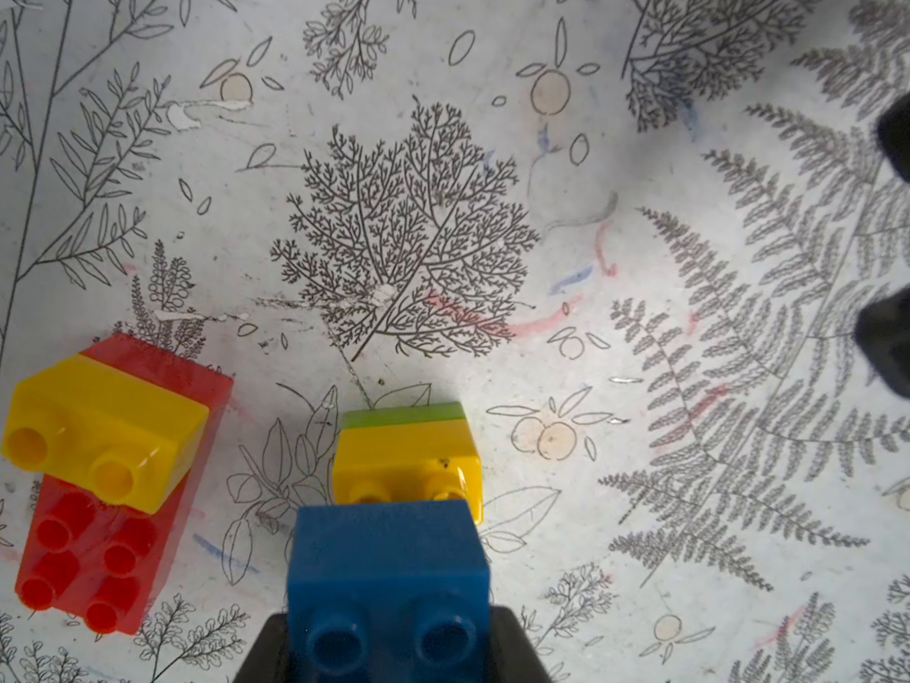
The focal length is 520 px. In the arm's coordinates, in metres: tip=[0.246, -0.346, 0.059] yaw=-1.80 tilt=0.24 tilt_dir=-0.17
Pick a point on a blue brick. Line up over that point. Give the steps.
Blue brick: at (391, 574)
Spot straight below the gripper: (383, 632)
Offset right in the picture ≈ 0.002 m
Offset up in the picture ≈ 0.020 m
Picture right, in the arm's axes = (cos(yaw), sin(yaw)) = (cos(-1.80), sin(-1.80)) = (-0.227, -0.974)
Picture up, in the arm's axes = (-sin(yaw), cos(yaw)) = (0.974, -0.227)
Move = offset right × picture right + offset up × picture up = 0.002 × (-0.227, -0.974) + 0.020 × (0.974, -0.227) = (0.019, -0.006) m
Goal = tip + move = (0.246, -0.346) + (0.019, -0.006) = (0.265, -0.352) m
Length of the move = √(0.019² + (-0.006)²) = 0.01992 m
Lined up before the move (within 0.02 m)? 0.01992 < 0.02, so yes
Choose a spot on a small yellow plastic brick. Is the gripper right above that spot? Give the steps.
Small yellow plastic brick: at (417, 462)
Spot straight below the gripper: (383, 632)
Offset right in the picture ≈ 0.007 m
Offset up in the picture ≈ 0.022 m
Picture right, in the arm's axes = (cos(yaw), sin(yaw)) = (cos(-1.80), sin(-1.80)) = (-0.227, -0.974)
Picture up, in the arm's axes = (-sin(yaw), cos(yaw)) = (0.974, -0.227)
Move = offset right × picture right + offset up × picture up = 0.007 × (-0.227, -0.974) + 0.022 × (0.974, -0.227) = (0.020, -0.012) m
Goal = tip + move = (0.246, -0.346) + (0.020, -0.012) = (0.266, -0.358) m
Length of the move = √(0.020² + (-0.012)²) = 0.023 m
Lined up (within 0.02 m)? 0.023 ≥ 0.02, so no
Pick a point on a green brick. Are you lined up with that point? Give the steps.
Green brick: at (443, 410)
Spot straight below the gripper: (383, 632)
Offset right in the picture ≈ 0.015 m
Offset up in the picture ≈ 0.024 m
Picture right, in the arm's axes = (cos(yaw), sin(yaw)) = (cos(-1.80), sin(-1.80)) = (-0.227, -0.974)
Picture up, in the arm's axes = (-sin(yaw), cos(yaw)) = (0.974, -0.227)
Move = offset right × picture right + offset up × picture up = 0.015 × (-0.227, -0.974) + 0.024 × (0.974, -0.227) = (0.020, -0.020) m
Goal = tip + move = (0.246, -0.346) + (0.020, -0.020) = (0.266, -0.366) m
Length of the move = √(0.020² + (-0.020)²) = 0.028 m
Lined up (within 0.02 m)? 0.028 ≥ 0.02, so no
